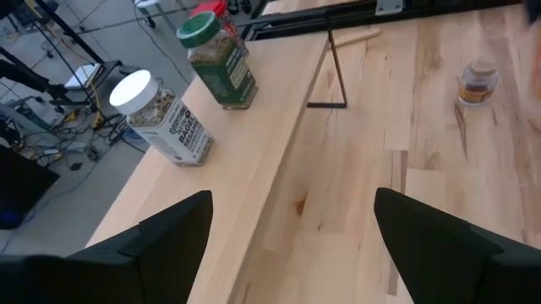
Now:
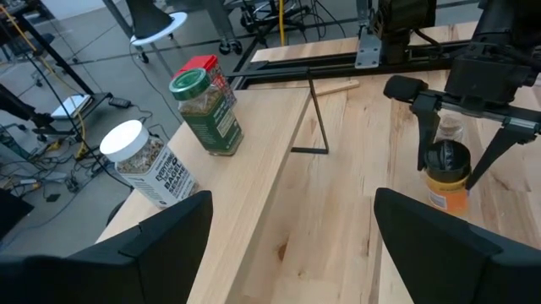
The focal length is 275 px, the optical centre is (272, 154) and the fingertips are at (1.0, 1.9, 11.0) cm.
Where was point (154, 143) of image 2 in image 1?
[165, 95]
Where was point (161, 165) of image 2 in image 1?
[174, 117]
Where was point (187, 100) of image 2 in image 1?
[196, 47]
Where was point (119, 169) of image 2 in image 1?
[131, 122]
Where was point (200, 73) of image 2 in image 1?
[209, 17]
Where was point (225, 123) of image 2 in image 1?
[238, 73]
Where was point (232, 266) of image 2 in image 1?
[247, 229]
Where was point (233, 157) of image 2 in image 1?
[248, 110]
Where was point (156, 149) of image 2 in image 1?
[168, 101]
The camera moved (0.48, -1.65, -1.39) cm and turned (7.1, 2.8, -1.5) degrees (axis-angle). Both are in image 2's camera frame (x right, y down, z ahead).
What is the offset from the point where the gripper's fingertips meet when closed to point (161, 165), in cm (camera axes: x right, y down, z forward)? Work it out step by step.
Same point in image 1: (174, 117)
Lens distortion: small
Without the rotation = (174, 117) rotated by (-7.1, -2.8, 1.5) degrees = (160, 148)
Parallax in y = 148 − 165 = -17 px
Pixels from centre = 148 − 154 = -6 px
Depth = (focal length × move down − pixels from centre × move ahead) ÷ parallax = (275 × (-1.65) − (-6) × (-1.39)) ÷ (-17) = (-453.75 − 8.34) ÷ (-17) = -462.09 ÷ (-17) = 27.2 cm
Right of the camera = (x − centre x) × depth ÷ focal length = (161 − 272) × 27.2 ÷ 275 = -11.0 cm
Down from the camera = (y − centre y) × depth ÷ focal length = (165 − 154) × 27.2 ÷ 275 = 1.1 cm
From the fingertips = (right, down, depth) − fingertips = (-11.0, 1.1, 27.2) − (1.0, 1.9, 11.0) = (-12.0, -0.8, 16.2) cm
Would closing now pinch that exact spot? no
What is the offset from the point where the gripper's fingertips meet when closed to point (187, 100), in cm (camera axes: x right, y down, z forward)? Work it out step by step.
Same point in image 1: (196, 47)
Lens distortion: small
Without the rotation = (196, 47) rotated by (-7.1, -2.8, 1.5) degrees = (187, 81)
Parallax in y = 81 − 100 = -19 px
Pixels from centre = 81 − 154 = -73 px
Depth = (focal length × move down − pixels from centre × move ahead) ÷ parallax = (275 × (-1.65) − (-73) × (-1.39)) ÷ (-19) = (-453.75 − 101.47) ÷ (-19) = -555.22 ÷ (-19) = 29.2 cm
Right of the camera = (x − centre x) × depth ÷ focal length = (187 − 272) × 29.2 ÷ 275 = -9.0 cm
Down from the camera = (y − centre y) × depth ÷ focal length = (100 − 154) × 29.2 ÷ 275 = -5.7 cm
From the fingertips = (right, down, depth) − fingertips = (-9.0, -5.7, 29.2) − (1.0, 1.9, 11.0) = (-10.0, -7.6, 18.2) cm
Would closing now pinch that exact spot? no
